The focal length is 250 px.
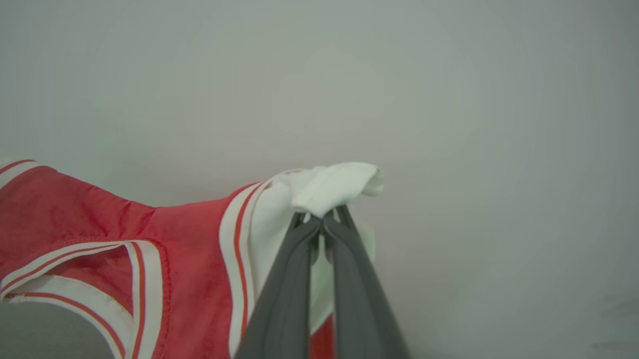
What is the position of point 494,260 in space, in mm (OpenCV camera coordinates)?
(242, 115, 327)

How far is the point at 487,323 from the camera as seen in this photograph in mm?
386

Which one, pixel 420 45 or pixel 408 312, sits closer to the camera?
pixel 420 45

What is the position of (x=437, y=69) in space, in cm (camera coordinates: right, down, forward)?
(11.7, -10.6, 23.7)

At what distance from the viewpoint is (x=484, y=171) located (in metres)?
0.275

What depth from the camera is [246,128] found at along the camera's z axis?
1.032 feet

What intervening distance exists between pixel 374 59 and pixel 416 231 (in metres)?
0.223

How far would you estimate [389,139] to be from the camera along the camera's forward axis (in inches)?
11.00

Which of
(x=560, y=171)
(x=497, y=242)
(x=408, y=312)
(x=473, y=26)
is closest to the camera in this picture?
(x=473, y=26)

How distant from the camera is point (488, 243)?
1.038 feet

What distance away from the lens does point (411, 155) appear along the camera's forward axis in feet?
0.930

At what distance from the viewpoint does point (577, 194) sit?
10.45 inches

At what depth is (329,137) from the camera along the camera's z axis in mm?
292

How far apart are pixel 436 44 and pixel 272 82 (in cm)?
17.3

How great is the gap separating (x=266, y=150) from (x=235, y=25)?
0.144 meters

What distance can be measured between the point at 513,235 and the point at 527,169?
9.4 cm

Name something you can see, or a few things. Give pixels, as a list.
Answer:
- garment [100,230]

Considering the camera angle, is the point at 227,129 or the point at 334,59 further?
the point at 227,129
